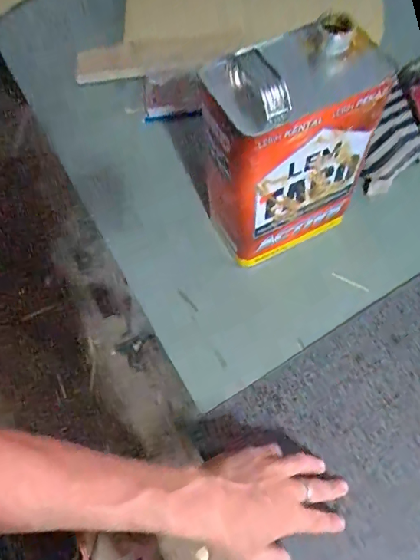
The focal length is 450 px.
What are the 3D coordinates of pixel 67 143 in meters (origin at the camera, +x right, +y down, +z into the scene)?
(-0.250, -0.239, 0.786)

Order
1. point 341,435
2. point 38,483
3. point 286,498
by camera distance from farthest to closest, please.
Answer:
point 341,435 > point 286,498 > point 38,483

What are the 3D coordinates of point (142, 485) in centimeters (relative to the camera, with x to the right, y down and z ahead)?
(-5.3, 16.4, 35.9)

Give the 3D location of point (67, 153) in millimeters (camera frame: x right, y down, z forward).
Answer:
(-257, -228, 816)

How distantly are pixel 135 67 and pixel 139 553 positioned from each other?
0.940m

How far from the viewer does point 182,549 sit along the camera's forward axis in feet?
3.744

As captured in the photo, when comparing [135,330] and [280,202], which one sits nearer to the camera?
[280,202]

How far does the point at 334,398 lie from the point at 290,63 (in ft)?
1.200

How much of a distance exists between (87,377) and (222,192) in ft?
3.176

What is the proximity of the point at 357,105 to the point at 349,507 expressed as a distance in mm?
401

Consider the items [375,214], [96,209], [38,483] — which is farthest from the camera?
[96,209]

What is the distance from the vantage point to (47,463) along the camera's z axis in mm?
351

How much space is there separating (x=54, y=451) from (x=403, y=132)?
23.06 inches

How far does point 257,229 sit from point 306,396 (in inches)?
7.86

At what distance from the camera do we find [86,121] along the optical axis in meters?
0.738

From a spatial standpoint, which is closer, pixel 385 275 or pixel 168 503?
pixel 168 503

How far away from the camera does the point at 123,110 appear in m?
0.754

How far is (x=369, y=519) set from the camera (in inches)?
18.31

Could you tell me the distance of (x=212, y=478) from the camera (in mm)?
391

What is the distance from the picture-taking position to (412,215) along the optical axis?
765mm

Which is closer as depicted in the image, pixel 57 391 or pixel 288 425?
pixel 288 425

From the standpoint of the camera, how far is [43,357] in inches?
44.36

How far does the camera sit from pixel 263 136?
0.385 metres
